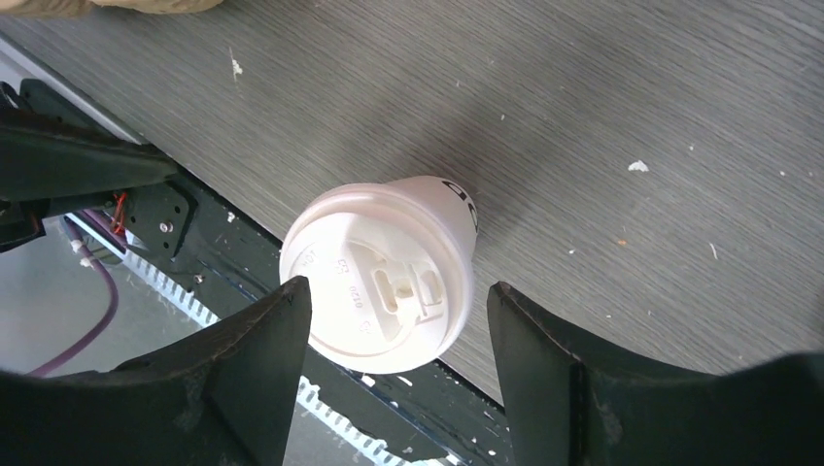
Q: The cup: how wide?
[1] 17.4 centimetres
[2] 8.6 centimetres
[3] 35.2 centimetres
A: 2
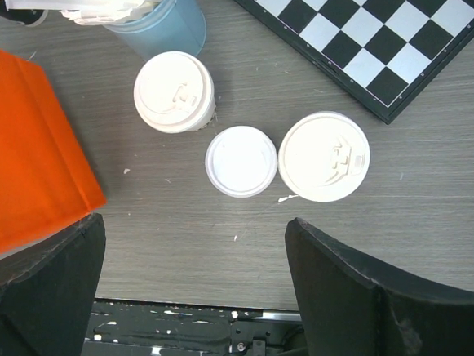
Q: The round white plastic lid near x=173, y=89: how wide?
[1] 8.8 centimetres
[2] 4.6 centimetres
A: 1
